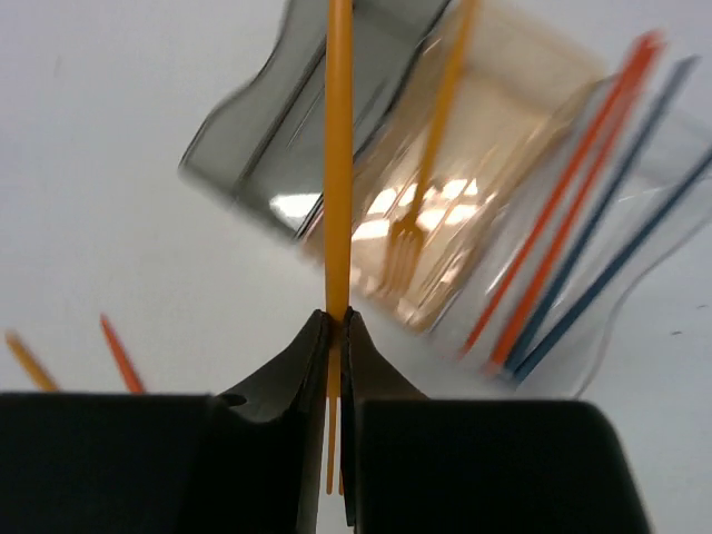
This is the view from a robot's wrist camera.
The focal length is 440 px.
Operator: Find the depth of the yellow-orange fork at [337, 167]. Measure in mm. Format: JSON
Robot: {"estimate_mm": 129}
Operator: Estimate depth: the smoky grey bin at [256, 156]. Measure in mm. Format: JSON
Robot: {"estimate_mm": 301}
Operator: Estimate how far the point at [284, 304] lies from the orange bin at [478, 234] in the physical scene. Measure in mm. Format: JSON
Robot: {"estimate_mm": 139}
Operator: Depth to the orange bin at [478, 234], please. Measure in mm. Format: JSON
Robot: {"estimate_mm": 282}
